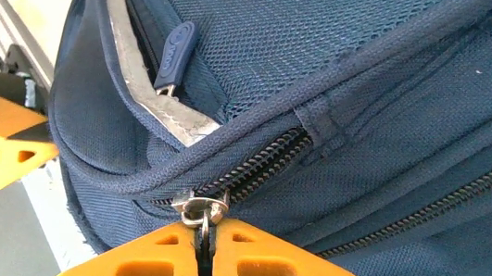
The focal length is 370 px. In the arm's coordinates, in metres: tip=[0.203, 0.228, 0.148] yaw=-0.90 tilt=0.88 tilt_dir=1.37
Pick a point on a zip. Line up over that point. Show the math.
Zip: pixel (268, 155)
Going straight down, the gripper lands at: (241, 229)
Gap right in the image ≈ 0.018 m
Gap up in the image ≈ 0.021 m
Image right, in the arm's axes = (cos(yaw), sin(yaw)) = (cos(-0.90), sin(-0.90)) = (0.622, -0.783)
Image up, in the arm's axes = (-sin(yaw), cos(yaw)) = (0.783, 0.622)
Move = gap right * image right + gap up * image up = 0.018 * (0.622, -0.783) + 0.021 * (0.783, 0.622) = (0.028, -0.001) m
Goal = tip + move = (0.203, 0.228) + (0.028, -0.001) = (0.231, 0.227) m
Distance to move = sqrt(0.028^2 + (-0.001)^2) = 0.028 m
Lined up to begin with (within 0.02 m)? 0.028 >= 0.02, so no
